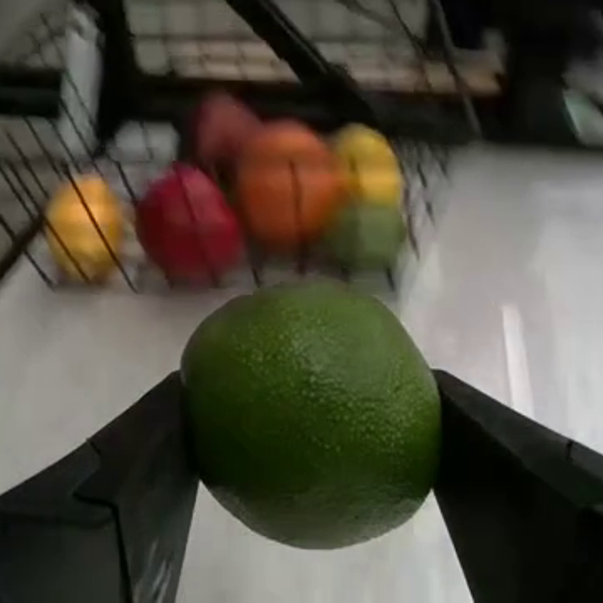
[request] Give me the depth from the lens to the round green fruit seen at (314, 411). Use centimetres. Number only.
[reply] 8.2
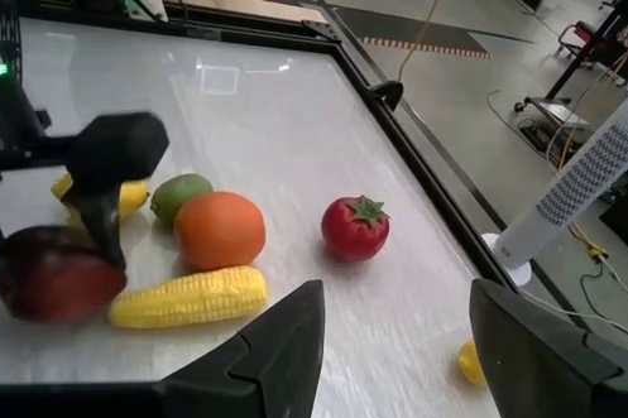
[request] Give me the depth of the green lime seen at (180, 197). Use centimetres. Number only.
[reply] 37.3
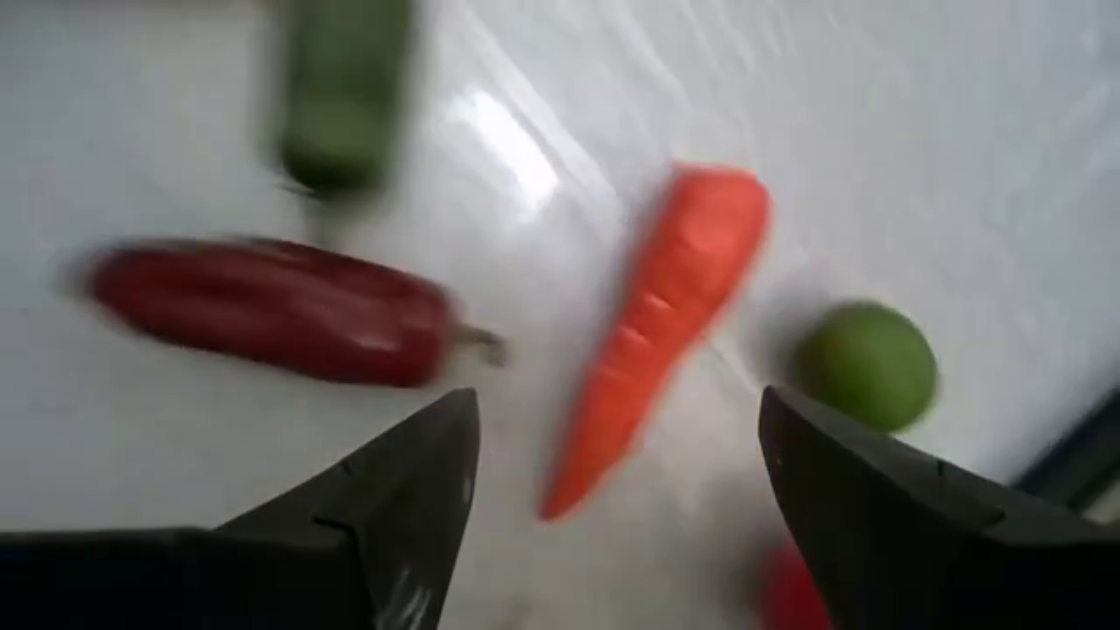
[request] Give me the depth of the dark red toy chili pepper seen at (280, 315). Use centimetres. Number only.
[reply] 18.7
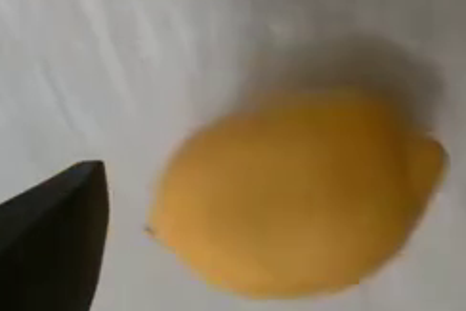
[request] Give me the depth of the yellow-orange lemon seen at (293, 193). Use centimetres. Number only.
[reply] 13.2
